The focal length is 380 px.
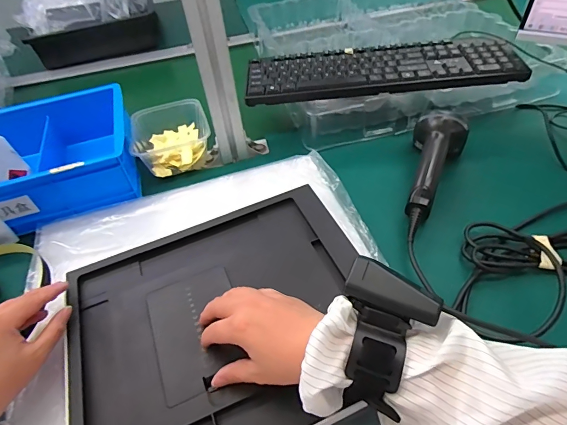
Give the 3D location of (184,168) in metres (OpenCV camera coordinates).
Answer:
(-0.145, -0.064, 0.550)

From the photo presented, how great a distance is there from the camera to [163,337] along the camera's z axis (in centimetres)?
35.4

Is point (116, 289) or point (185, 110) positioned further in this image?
point (185, 110)

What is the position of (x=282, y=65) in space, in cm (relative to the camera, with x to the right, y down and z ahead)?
(-0.2, -23.1, 59.4)

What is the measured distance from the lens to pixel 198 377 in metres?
0.326

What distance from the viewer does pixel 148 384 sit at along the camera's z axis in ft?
1.074

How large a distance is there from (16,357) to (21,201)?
0.745ft

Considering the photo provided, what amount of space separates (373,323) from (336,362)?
46 mm

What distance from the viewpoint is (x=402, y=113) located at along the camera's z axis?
0.589m

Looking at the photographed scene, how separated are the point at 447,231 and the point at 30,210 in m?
0.518

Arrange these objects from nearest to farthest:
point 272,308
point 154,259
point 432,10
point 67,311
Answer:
point 272,308, point 67,311, point 154,259, point 432,10

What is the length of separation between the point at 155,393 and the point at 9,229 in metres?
0.313

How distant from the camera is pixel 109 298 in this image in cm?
39.8

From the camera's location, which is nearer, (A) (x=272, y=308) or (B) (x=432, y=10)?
(A) (x=272, y=308)

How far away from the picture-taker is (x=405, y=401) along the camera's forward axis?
0.243 meters

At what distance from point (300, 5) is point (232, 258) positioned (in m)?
0.715

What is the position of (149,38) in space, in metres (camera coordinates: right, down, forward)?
(-0.321, -0.415, 0.900)

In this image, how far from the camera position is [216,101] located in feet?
1.618

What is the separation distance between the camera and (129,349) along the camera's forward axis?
1.163 ft

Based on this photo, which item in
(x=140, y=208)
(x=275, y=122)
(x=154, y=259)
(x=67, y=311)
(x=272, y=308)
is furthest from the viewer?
(x=275, y=122)

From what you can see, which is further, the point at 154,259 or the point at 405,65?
the point at 405,65

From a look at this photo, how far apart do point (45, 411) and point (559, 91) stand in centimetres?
81.2

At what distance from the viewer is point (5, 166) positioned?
46.4 centimetres
